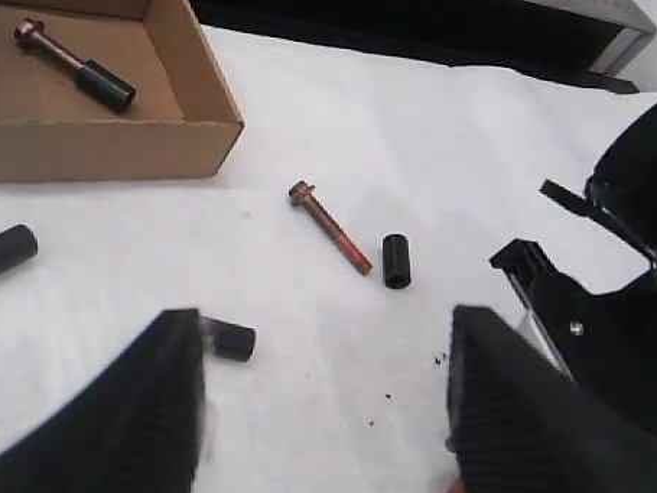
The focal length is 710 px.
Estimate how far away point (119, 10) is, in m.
0.49
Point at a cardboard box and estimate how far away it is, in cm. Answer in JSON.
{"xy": [19, 123], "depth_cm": 34.2}
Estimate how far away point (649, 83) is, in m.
0.93
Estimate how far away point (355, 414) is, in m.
0.39
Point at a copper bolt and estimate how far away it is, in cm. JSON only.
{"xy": [302, 193], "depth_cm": 46.0}
